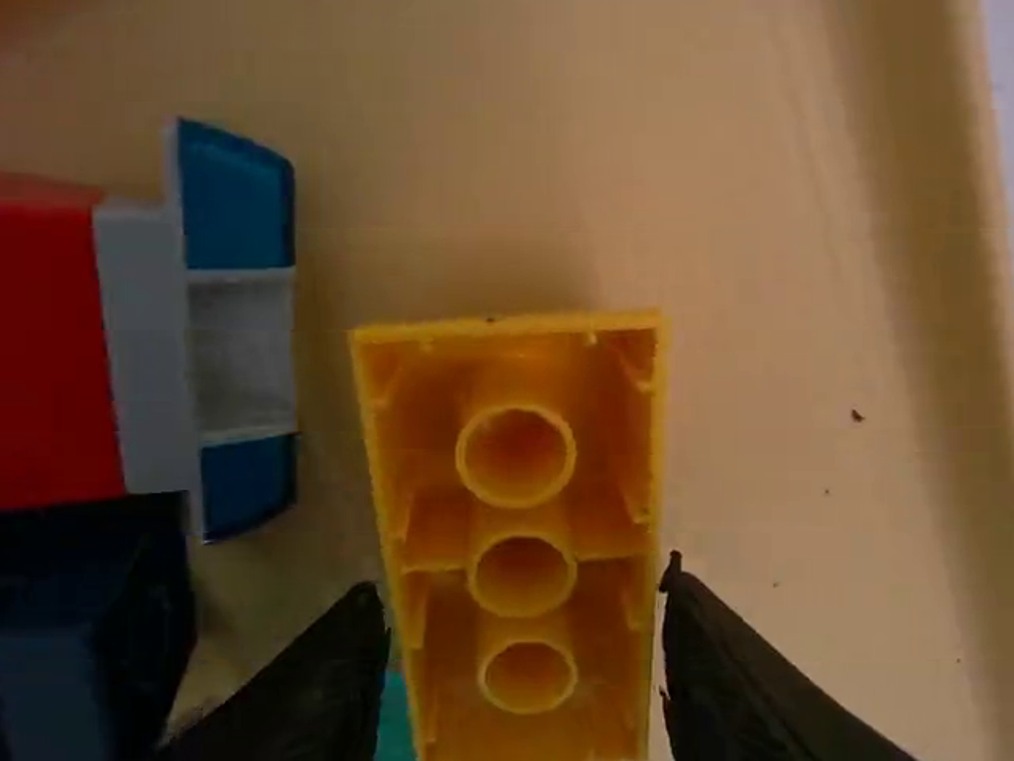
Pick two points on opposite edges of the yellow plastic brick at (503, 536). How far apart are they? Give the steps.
Physical size ≈ 3.4 cm
Edge pixels: (381, 536), (656, 536)
Size in the image = 656 - 381 = 275 px
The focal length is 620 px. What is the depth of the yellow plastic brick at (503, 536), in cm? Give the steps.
Distance = focal length · physical size / size in the image = 620 · 3.4 / 275 = 7.7 cm
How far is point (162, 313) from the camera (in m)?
0.068
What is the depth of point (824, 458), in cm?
9.8
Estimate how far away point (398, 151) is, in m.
0.080
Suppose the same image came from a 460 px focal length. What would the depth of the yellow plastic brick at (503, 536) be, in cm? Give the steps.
Distance = focal length · physical size / size in the image = 460 · 3.4 / 275 = 5.7 cm
